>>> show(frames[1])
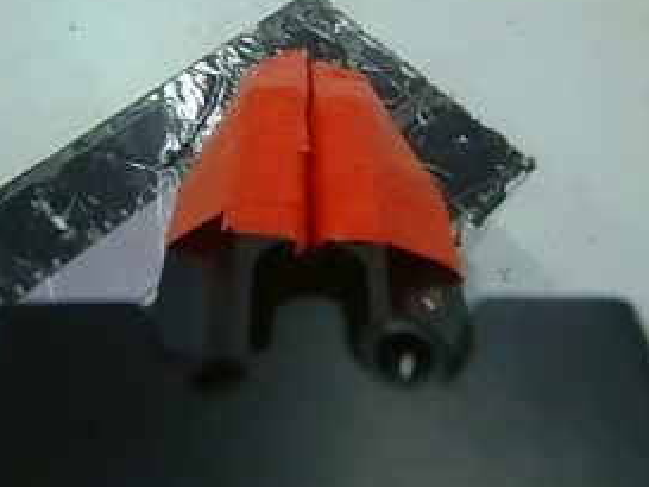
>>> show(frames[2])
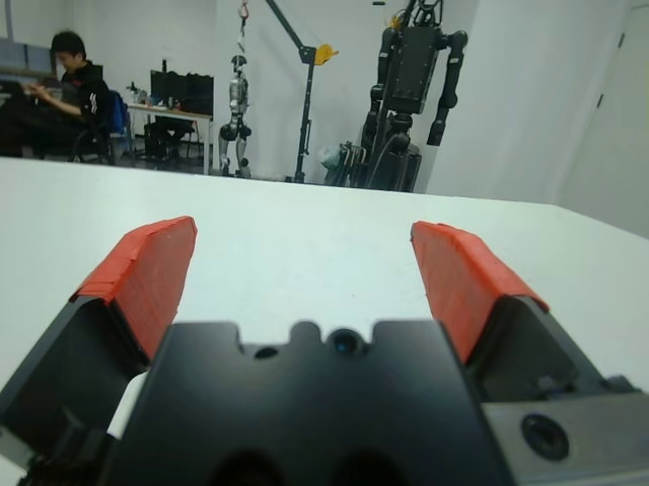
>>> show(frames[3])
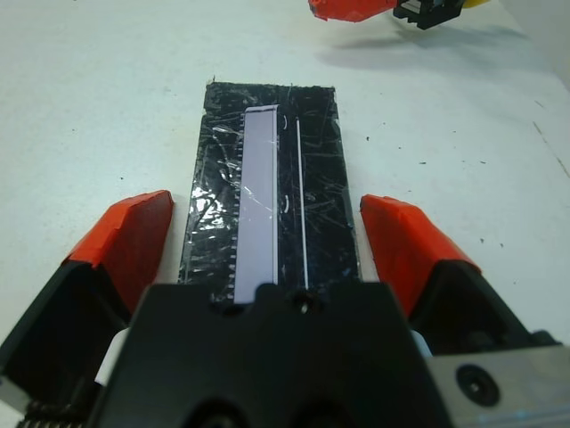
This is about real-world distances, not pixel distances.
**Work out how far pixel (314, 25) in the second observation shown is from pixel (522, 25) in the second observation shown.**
2104 millimetres

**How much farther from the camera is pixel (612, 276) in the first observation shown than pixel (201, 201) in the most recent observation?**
54 millimetres

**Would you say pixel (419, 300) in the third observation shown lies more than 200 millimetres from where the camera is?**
no

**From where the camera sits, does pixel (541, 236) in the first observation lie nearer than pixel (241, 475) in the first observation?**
no

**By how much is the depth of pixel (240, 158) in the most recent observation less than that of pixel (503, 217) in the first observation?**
44 millimetres

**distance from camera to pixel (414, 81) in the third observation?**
176 millimetres

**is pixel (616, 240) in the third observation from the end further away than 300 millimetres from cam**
no

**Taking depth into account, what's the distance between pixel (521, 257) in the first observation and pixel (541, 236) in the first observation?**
8 millimetres

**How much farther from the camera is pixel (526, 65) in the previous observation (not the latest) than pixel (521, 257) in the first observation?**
2847 millimetres

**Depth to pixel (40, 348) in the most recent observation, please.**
58 millimetres

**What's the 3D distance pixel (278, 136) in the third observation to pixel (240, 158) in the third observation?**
20 millimetres

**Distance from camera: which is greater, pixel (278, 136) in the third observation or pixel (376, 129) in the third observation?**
pixel (376, 129) in the third observation

